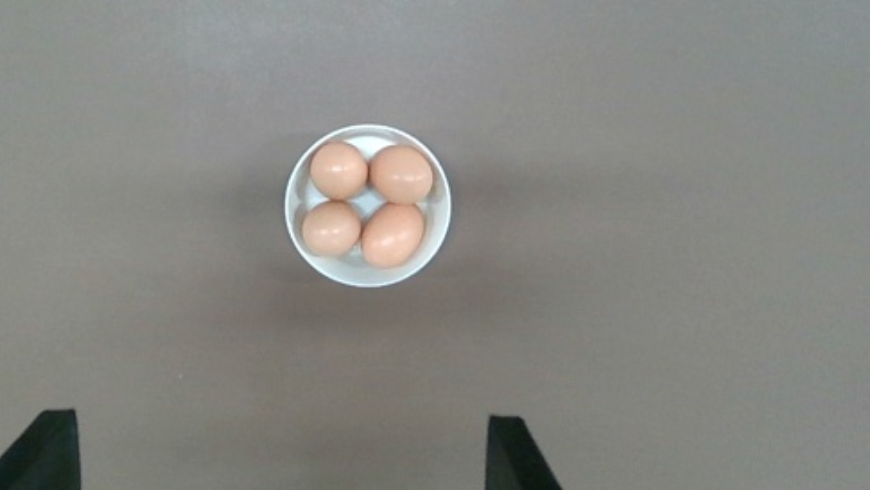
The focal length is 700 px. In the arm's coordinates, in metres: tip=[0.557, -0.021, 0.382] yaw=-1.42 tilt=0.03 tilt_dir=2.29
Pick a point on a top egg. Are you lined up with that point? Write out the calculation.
Top egg: at (339, 169)
Spot straight below the gripper: (326, 197)
Offset right in the picture ≈ 0.010 m
Offset up in the picture ≈ 0.022 m
Picture right, in the arm's axes = (cos(yaw), sin(yaw)) = (cos(-1.42), sin(-1.42)) = (0.150, -0.989)
Picture up, in the arm's axes = (-sin(yaw), cos(yaw)) = (0.989, 0.150)
Move = offset right × picture right + offset up × picture up = 0.010 × (0.150, -0.989) + 0.022 × (0.989, 0.150) = (0.023, -0.007) m
Goal = tip + move = (0.557, -0.021) + (0.023, -0.007) = (0.580, -0.028) m
Distance to move = √(0.023² + (-0.007)²) = 0.024 m
Lined up (within 0.02 m)? 0.024 ≥ 0.02, so no
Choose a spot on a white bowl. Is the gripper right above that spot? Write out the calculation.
White bowl: at (368, 137)
Spot straight below the gripper: (326, 197)
Offset right in the picture ≈ 0.032 m
Offset up in the picture ≈ 0.042 m
Picture right, in the arm's axes = (cos(yaw), sin(yaw)) = (cos(-1.42), sin(-1.42)) = (0.150, -0.989)
Picture up, in the arm's axes = (-sin(yaw), cos(yaw)) = (0.989, 0.150)
Move = offset right × picture right + offset up × picture up = 0.032 × (0.150, -0.989) + 0.042 × (0.989, 0.150) = (0.046, -0.025) m
Goal = tip + move = (0.557, -0.021) + (0.046, -0.025) = (0.603, -0.046) m
Distance to move = √(0.046² + (-0.025)²) = 0.052 m
Lined up (within 0.02 m)? 0.052 ≥ 0.02, so no
